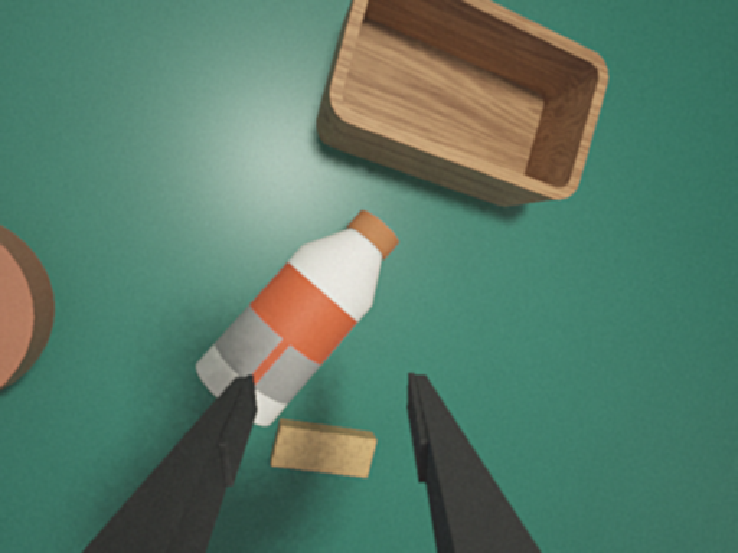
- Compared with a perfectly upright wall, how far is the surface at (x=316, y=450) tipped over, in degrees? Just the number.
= 90
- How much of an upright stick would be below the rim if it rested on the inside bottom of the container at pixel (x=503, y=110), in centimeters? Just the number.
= 5
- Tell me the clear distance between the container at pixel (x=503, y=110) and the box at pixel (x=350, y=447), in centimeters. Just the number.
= 17
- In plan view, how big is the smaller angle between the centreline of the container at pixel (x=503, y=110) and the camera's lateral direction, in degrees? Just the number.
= 16
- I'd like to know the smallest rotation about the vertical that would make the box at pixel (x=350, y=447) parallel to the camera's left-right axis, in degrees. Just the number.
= 15
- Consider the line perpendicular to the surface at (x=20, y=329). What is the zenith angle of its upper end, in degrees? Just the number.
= 0
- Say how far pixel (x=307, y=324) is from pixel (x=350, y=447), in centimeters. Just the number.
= 10
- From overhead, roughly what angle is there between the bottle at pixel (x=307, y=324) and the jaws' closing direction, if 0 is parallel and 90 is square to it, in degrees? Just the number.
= 47
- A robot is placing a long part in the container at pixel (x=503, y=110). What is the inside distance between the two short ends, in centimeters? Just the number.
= 14
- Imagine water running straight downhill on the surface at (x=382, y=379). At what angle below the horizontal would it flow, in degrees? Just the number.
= 0
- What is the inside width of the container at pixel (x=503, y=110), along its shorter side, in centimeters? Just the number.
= 8
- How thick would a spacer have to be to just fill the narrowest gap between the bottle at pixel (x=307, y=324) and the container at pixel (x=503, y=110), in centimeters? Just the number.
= 4
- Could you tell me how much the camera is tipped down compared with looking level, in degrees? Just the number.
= 75
